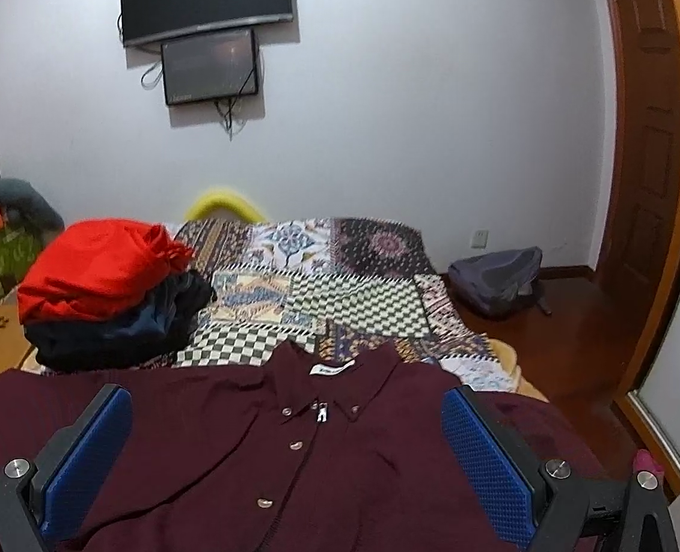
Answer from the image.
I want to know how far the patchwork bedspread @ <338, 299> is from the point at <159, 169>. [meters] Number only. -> 1.205
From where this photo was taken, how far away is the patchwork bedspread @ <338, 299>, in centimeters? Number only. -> 71.0
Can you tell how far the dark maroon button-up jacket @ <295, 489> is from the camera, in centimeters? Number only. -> 29.0
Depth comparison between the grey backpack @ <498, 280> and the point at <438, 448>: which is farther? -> grey backpack @ <498, 280>
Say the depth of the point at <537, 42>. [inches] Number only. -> 54.3
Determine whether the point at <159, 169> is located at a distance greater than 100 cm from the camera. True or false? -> True.
